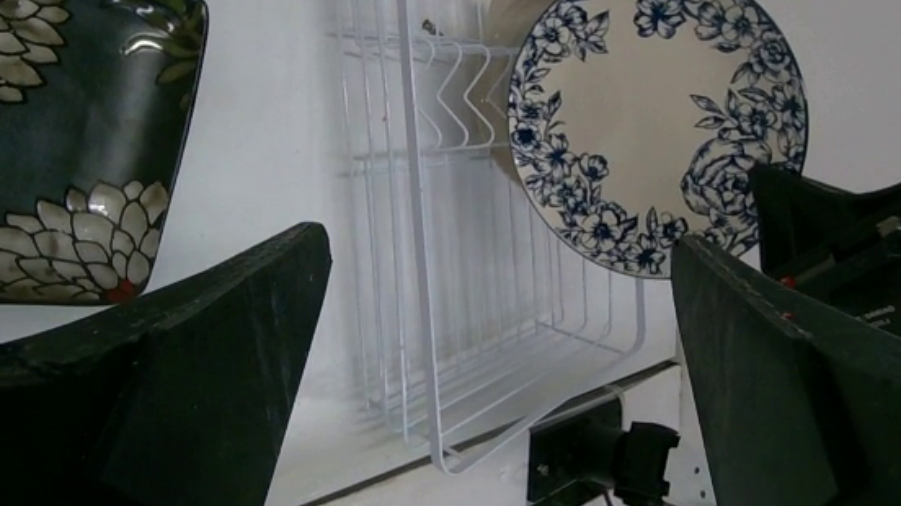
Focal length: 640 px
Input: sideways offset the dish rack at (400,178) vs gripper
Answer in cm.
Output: 10.1 cm to the left or so.
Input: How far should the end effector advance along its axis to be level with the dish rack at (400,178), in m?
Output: Looks like 0.262 m.
